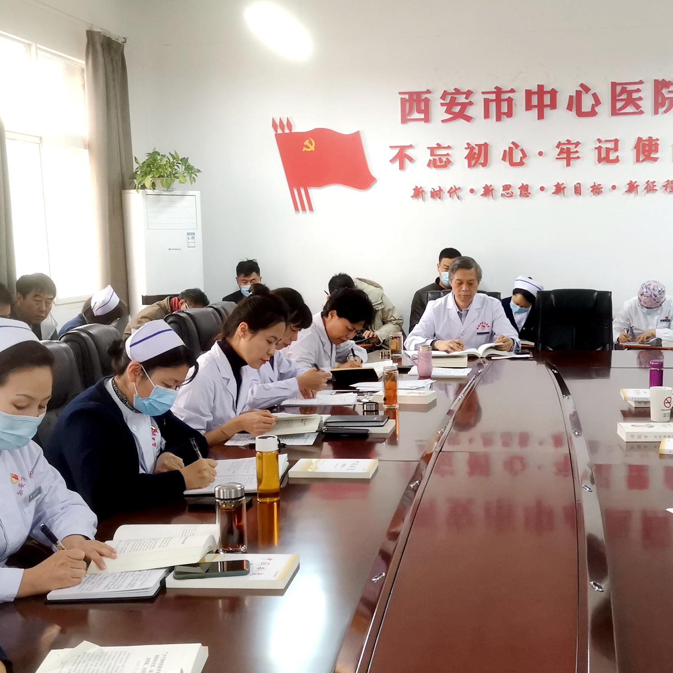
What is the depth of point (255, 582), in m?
2.192
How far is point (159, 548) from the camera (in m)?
2.281
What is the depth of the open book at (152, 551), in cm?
230.7
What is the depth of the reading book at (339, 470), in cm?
311.9
